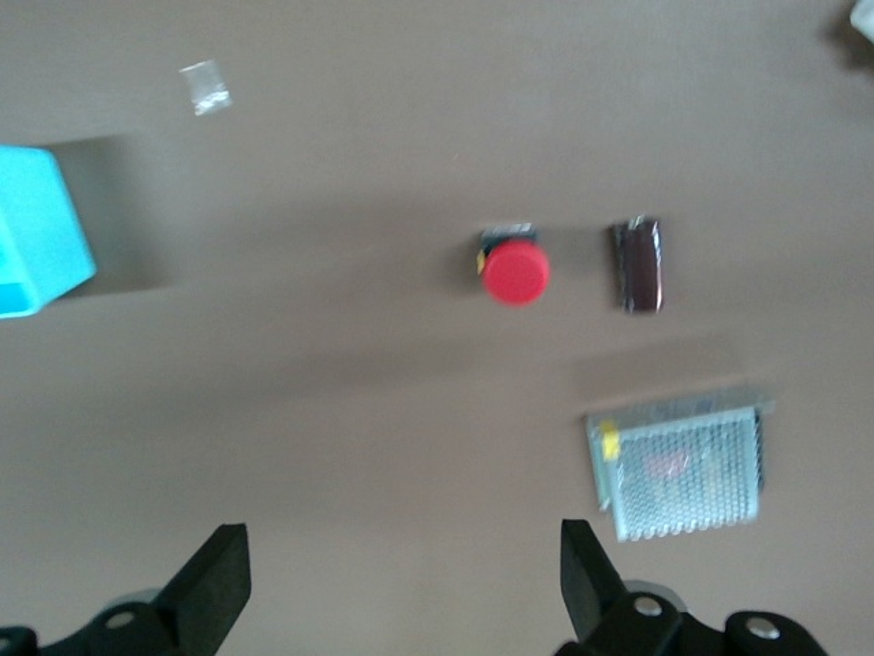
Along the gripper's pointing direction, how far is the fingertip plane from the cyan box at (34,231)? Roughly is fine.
20 centimeters
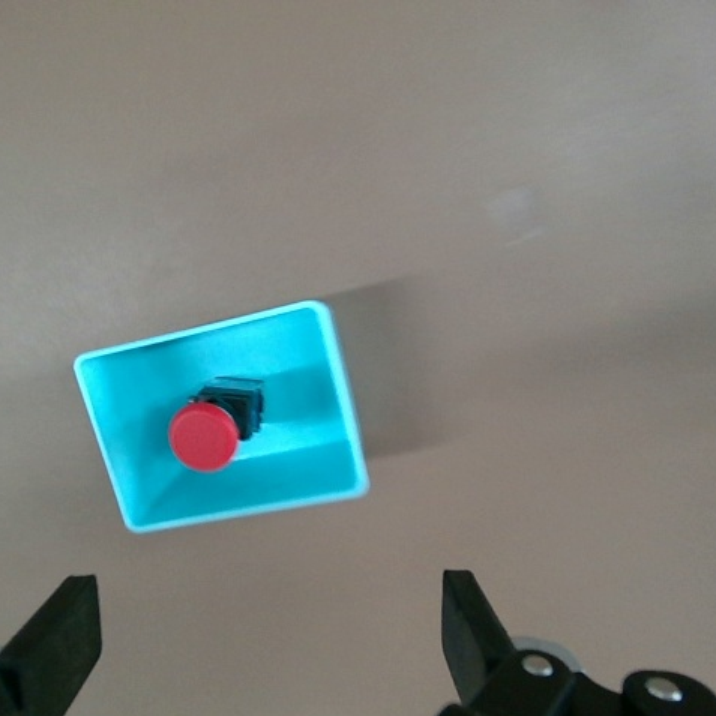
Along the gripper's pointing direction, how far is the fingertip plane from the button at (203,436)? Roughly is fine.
14 centimeters
